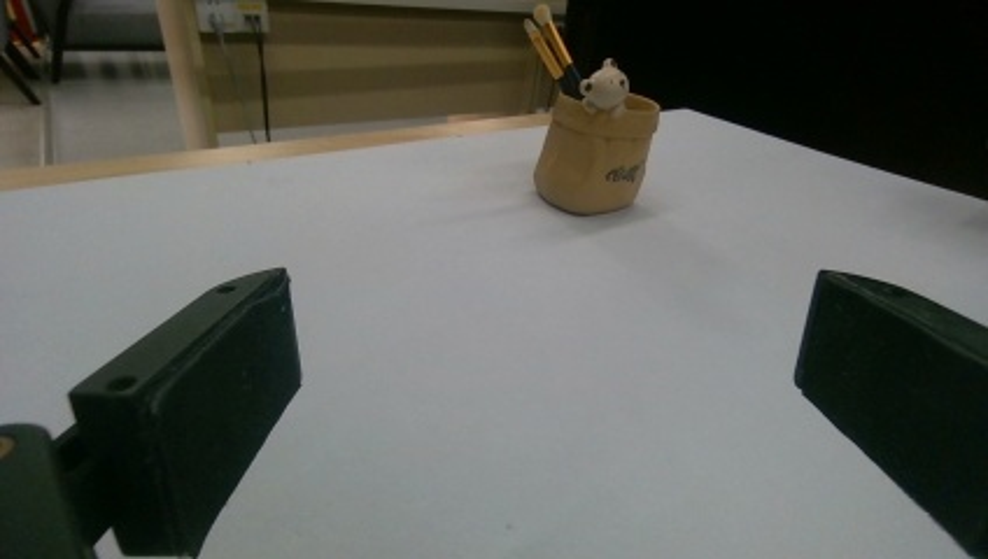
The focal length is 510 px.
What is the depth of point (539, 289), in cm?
28.6
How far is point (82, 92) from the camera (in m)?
2.72
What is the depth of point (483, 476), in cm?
18.0
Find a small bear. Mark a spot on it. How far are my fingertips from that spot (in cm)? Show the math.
Where the fingertips would meet: pixel (536, 313), depth ~ 11.4 cm
Small bear: pixel (604, 89), depth ~ 32.3 cm
Forward = object depth - fingertip depth = 32.3 - 11.4 = 20.9 cm
Right of the fingertips ~ 6.1 cm
Down from the fingertips ~ -12.9 cm
Distance = sqrt(forward**2 + right**2 + down**2) = sqrt(20.9**2 + 6.1**2 + (-12.9)**2) = 25.3 cm
